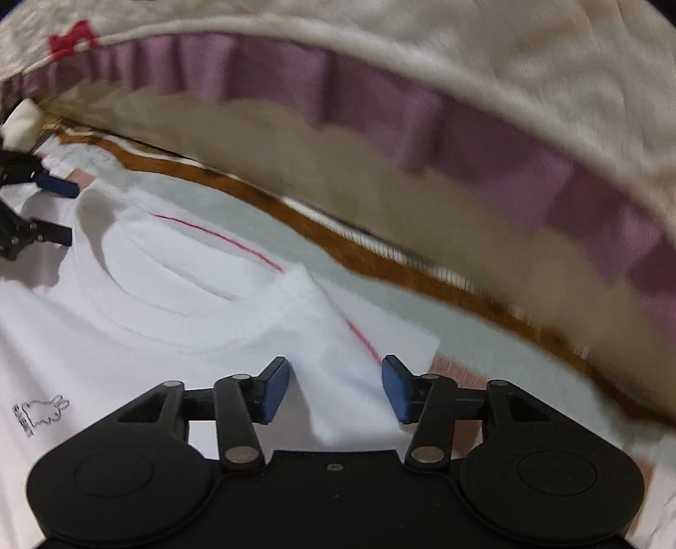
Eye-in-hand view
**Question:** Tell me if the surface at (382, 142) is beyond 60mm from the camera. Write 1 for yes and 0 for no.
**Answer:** 1

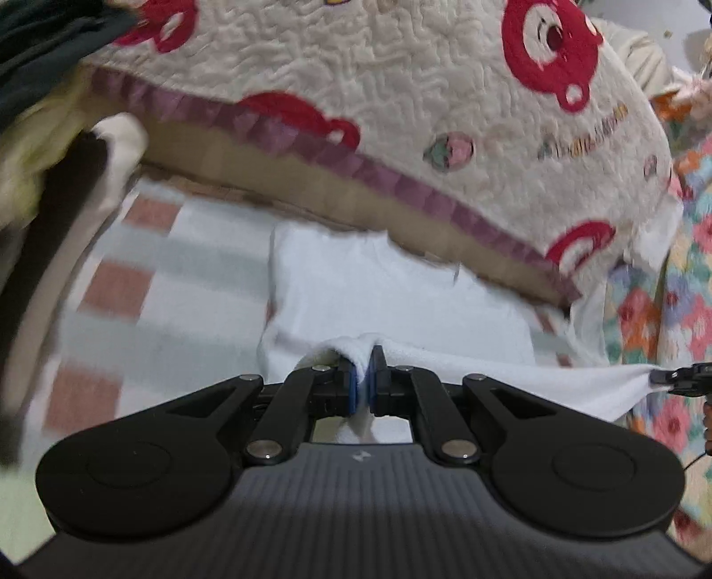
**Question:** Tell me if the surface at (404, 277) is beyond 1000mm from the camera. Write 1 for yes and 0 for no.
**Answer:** 0

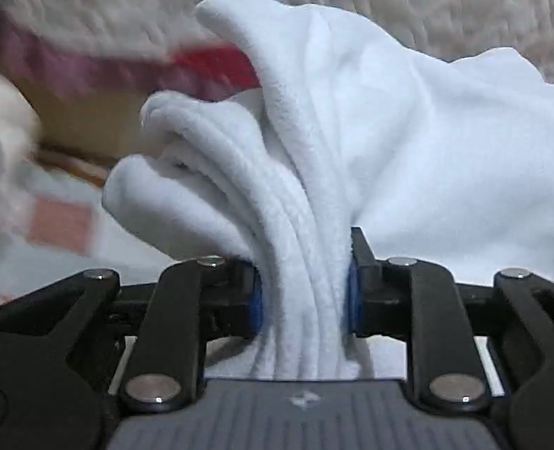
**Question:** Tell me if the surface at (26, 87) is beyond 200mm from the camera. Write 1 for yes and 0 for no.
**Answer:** 1

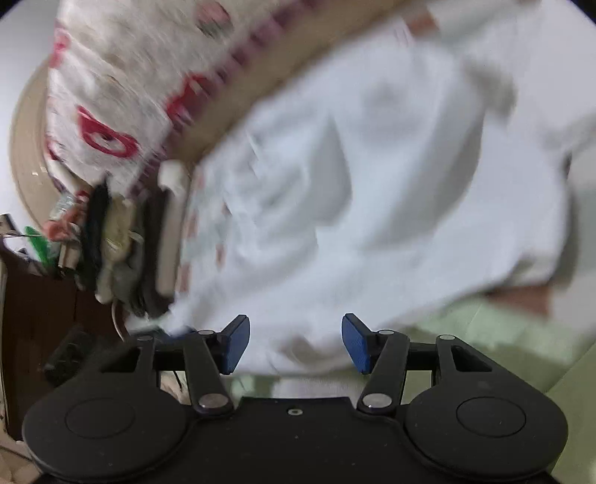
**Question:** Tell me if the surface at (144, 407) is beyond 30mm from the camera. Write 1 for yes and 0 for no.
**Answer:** 1

